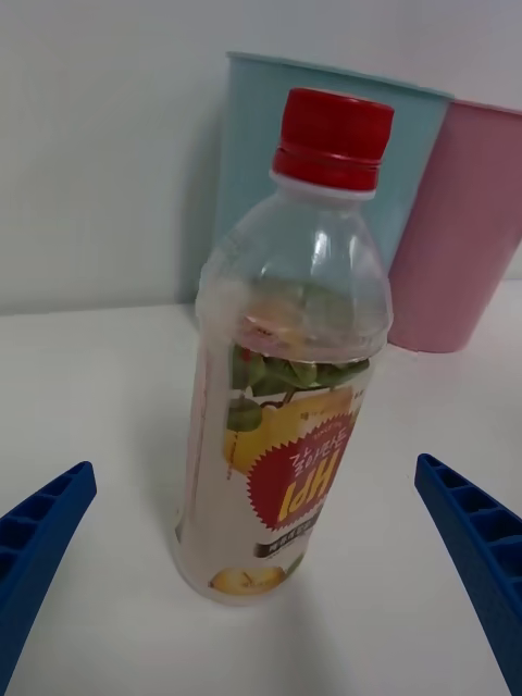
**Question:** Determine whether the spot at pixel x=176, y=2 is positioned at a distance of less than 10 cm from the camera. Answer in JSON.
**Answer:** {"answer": false}

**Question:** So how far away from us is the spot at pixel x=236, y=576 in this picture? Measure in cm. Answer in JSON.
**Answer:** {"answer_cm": 18.5}

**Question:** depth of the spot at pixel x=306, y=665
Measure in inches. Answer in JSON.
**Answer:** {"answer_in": 7.0}

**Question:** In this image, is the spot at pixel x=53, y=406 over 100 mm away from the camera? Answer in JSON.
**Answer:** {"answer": true}

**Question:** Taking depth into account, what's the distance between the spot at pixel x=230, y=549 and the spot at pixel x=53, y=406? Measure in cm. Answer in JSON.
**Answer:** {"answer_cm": 18.0}

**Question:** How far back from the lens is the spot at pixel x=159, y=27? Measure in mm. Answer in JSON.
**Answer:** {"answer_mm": 319}

